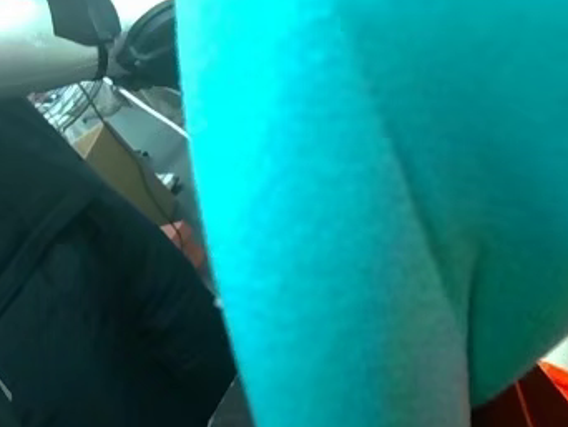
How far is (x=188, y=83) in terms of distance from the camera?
54mm

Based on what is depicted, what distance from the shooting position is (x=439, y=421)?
0.177 feet

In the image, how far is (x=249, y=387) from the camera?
0.175ft

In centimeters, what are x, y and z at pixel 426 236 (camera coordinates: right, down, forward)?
(1.1, 0.2, 5.2)

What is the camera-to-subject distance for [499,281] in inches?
2.19

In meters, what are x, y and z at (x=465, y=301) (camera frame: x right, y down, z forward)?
(0.016, 0.008, 0.055)

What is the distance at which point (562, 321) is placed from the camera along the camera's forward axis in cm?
5.8

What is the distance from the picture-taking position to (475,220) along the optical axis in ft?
0.175

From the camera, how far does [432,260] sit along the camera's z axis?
0.172 feet

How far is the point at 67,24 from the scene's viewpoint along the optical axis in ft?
1.047

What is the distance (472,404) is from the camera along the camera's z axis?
6.2 cm
